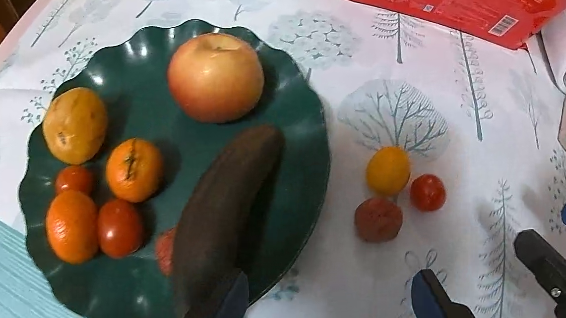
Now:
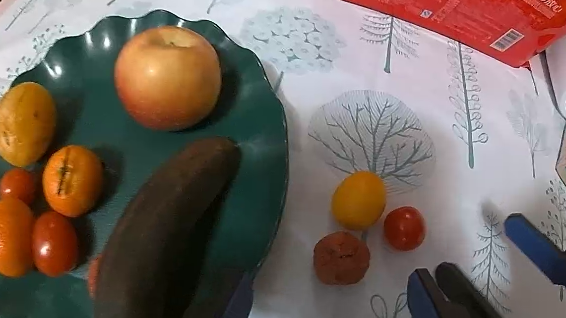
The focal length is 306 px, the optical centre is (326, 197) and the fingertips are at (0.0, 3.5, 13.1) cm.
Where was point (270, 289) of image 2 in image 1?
[319, 250]
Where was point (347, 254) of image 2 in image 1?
[383, 215]
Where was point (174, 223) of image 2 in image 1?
[242, 193]
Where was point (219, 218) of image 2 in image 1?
[273, 192]
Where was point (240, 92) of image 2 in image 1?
[278, 87]
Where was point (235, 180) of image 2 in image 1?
[283, 160]
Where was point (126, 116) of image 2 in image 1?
[179, 112]
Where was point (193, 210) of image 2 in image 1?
[254, 184]
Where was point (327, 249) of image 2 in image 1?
[365, 212]
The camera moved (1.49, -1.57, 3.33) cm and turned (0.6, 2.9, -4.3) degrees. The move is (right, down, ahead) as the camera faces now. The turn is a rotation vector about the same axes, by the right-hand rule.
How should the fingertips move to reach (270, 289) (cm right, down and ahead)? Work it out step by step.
In image 1: (319, 250)
Lens distortion: too large to triangulate
Depth by eye ~ 17.0 cm
Right of the camera ~ -3.2 cm
Down from the camera ~ 5.3 cm
Offset = (right, down, depth) - fingertips = (-3.2, 5.3, 17.0) - (0.0, 3.5, 13.1) = (-3.2, 1.8, 3.9) cm
Would the fingertips close on that exact spot? no
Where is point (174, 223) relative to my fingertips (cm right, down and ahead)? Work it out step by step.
In image 1: (242, 193)
Lens distortion: too large to triangulate
Depth by eye ~ 12.4 cm
Right of the camera ~ -6.7 cm
Down from the camera ~ 1.1 cm
Offset = (right, down, depth) - fingertips = (-6.7, 1.1, 12.4) - (0.0, 3.5, 13.1) = (-6.7, -2.4, -0.7) cm
Would the fingertips close on that exact spot? no
